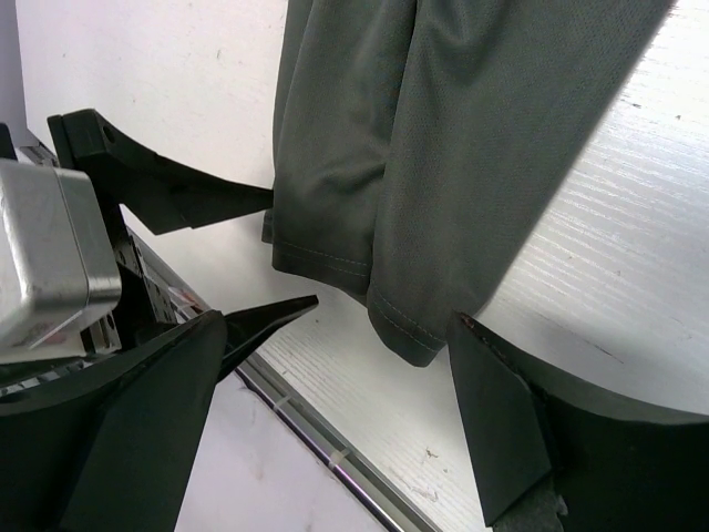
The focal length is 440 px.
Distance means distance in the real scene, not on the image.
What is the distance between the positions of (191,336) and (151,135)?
34.2 cm

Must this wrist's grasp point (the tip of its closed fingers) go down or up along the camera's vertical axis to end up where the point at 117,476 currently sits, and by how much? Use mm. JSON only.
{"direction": "down", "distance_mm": 22}

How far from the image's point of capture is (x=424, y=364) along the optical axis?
0.729ft

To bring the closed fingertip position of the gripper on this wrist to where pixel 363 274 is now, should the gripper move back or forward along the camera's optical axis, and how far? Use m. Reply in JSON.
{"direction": "forward", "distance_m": 0.086}

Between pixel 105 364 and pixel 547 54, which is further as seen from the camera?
pixel 547 54

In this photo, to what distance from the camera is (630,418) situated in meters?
0.06

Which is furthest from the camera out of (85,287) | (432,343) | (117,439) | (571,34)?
(432,343)

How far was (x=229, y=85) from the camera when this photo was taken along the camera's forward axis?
1.001ft

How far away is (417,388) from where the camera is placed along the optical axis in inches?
9.89

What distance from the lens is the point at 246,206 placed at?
0.26 meters

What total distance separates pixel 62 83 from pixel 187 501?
0.52 metres

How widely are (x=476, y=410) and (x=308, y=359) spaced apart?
0.677ft

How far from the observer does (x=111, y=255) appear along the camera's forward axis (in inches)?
4.77

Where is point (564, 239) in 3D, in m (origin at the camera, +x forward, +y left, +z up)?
(0.182, -0.088, 0.014)

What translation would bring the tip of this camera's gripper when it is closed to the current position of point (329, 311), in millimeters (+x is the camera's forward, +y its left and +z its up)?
(137, 10, -9)

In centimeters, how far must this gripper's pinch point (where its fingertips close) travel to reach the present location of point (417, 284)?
7.1

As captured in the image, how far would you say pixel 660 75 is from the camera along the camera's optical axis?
0.15m

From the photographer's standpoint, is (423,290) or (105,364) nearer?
(105,364)

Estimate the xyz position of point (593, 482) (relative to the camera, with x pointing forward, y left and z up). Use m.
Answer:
(0.061, -0.034, -0.030)

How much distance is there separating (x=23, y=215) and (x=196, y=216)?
146 mm

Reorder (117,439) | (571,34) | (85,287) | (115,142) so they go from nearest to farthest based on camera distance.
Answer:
(117,439) → (85,287) → (571,34) → (115,142)

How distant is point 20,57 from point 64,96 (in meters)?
0.16

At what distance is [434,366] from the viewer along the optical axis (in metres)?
0.24

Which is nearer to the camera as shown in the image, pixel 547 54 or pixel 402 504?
pixel 547 54

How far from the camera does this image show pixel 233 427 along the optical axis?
398mm

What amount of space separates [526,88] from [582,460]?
0.16 metres

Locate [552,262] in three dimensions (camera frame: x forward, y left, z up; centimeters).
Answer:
(18.7, -8.5, 0.5)
